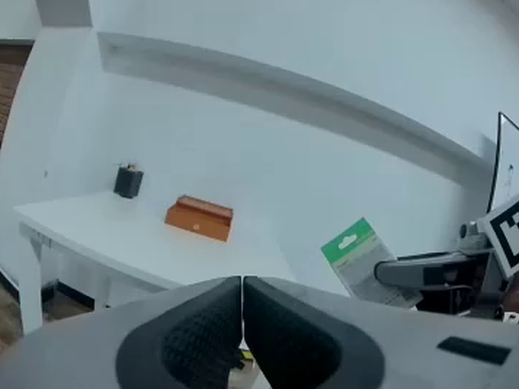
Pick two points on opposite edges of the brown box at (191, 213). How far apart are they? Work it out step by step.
Real size ≈ 25.3 cm
Opposite edges: (170, 208), (230, 225)
Apparent size = √((230 − 170)² + (225 − 208)²) = 62 px
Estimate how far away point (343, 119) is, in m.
1.08
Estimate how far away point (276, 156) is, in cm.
107.3
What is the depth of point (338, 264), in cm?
25.7
